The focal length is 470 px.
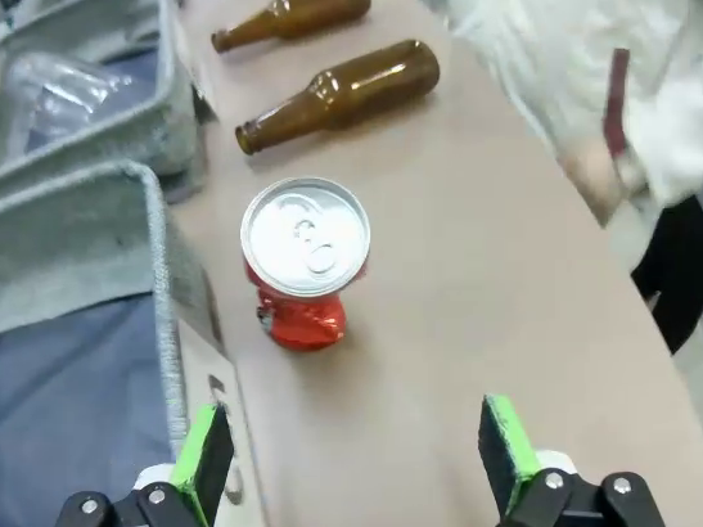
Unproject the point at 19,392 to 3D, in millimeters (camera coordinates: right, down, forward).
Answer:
(-224, 84, 250)

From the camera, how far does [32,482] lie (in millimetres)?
217

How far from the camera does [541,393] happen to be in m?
0.269

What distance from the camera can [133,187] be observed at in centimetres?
25.8

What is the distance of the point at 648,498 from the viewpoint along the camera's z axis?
3.11 inches

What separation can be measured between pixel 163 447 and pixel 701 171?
52.4cm

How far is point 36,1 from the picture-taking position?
1.665 ft

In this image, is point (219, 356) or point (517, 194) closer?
point (219, 356)

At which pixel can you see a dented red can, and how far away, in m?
(306, 269), 0.185 m

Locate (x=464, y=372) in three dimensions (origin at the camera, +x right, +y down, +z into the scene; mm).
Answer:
(71, 67, 278)

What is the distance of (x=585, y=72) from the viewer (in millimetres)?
415

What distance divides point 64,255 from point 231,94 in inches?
9.24

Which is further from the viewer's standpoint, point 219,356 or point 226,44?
point 226,44

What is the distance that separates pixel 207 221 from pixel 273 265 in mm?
183

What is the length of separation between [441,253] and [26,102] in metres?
0.474

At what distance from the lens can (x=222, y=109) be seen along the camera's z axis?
1.385 ft

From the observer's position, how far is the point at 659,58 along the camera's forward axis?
1.166ft

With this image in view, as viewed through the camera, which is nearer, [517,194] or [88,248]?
[88,248]
